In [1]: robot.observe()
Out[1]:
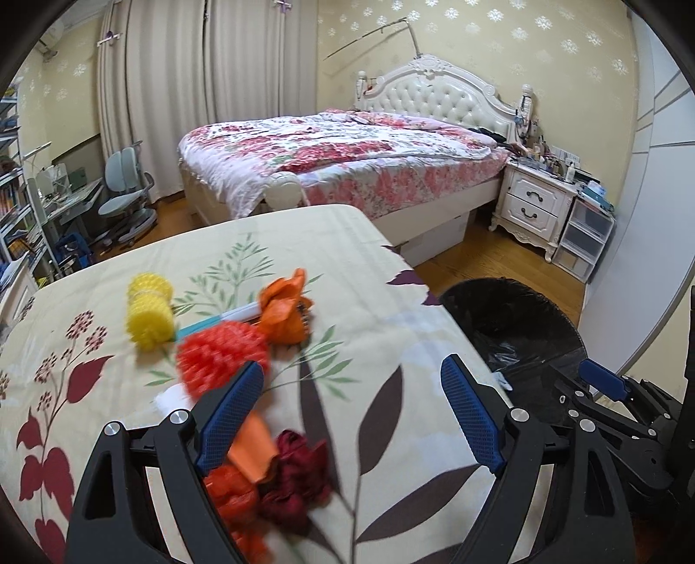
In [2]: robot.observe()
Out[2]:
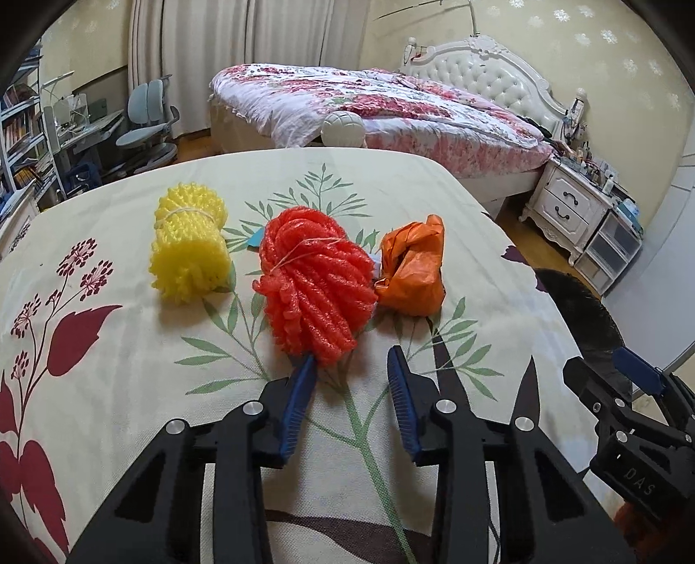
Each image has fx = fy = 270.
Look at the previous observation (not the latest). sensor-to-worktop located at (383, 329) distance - 235 millimetres
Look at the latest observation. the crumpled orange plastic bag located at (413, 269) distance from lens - 139 millimetres
